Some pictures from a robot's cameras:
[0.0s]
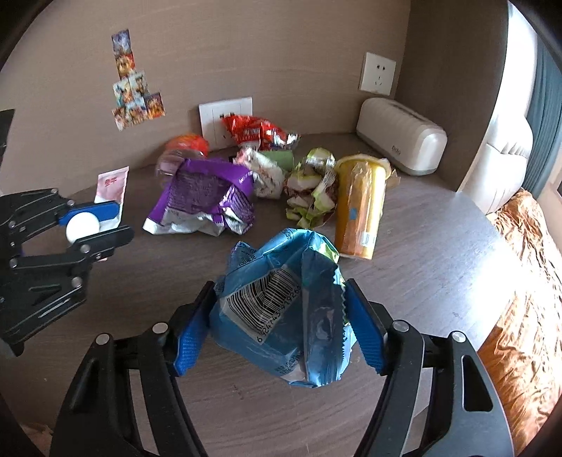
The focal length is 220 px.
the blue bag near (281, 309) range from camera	84 mm.
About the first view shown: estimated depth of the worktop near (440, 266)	195 mm.
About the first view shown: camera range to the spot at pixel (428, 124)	261 mm.
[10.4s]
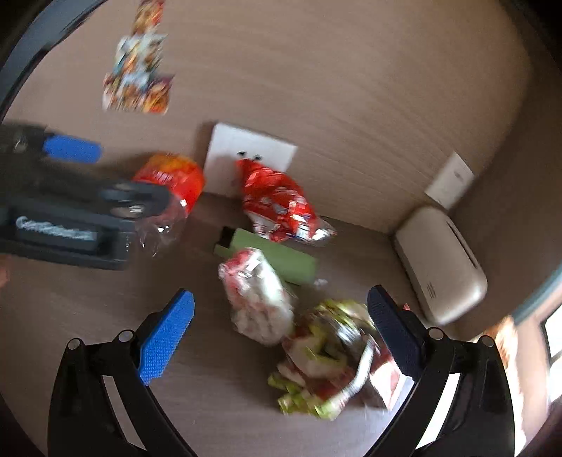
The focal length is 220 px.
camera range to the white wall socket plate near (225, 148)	196 mm.
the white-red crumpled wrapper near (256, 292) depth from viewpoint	128 mm.
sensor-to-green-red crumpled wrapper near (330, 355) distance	105 mm.
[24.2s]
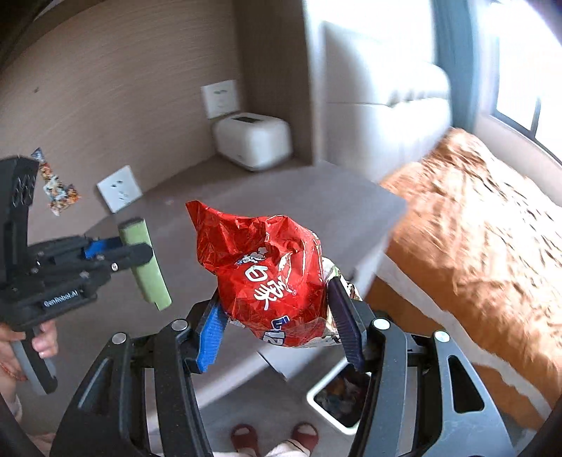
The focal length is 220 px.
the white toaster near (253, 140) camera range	367 mm.
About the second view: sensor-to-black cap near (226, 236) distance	179 mm.
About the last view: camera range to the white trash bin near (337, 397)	645 mm.
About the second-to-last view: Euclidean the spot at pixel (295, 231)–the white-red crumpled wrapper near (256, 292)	83 mm.
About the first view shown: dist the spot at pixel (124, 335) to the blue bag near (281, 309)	155 mm.
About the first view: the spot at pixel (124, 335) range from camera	132 mm.
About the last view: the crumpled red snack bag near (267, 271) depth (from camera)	99 mm.
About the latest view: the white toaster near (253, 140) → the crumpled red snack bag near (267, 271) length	327 mm.
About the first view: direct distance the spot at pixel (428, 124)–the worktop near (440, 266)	233 mm.
